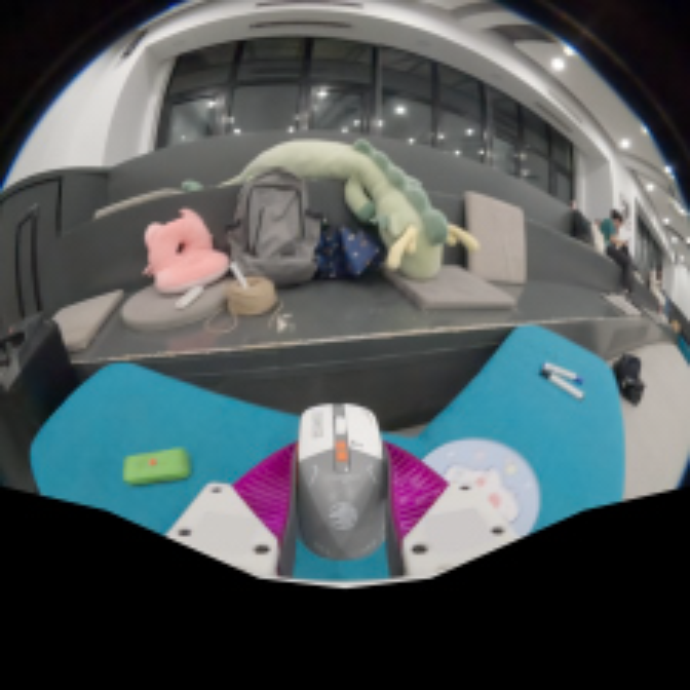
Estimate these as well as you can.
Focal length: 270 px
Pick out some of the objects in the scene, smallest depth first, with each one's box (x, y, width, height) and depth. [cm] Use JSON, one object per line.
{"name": "green rectangular case", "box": [123, 447, 68, 37], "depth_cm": 27.6}
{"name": "round cartoon mouse pad", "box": [422, 437, 117, 99], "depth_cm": 28.1}
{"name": "gray seat cushion", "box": [120, 280, 108, 53], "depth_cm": 66.6}
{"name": "pink plush pillow", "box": [145, 209, 83, 84], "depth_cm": 82.1}
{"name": "gray backpack", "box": [228, 169, 92, 117], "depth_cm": 84.8}
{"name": "green dragon plush toy", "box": [222, 139, 255, 141], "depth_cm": 90.1}
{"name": "gray seat cushion", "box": [385, 265, 129, 43], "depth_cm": 95.3}
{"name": "dark blue bag", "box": [317, 225, 68, 55], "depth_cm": 96.7}
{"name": "gray seat cushion", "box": [465, 191, 62, 92], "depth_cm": 117.6}

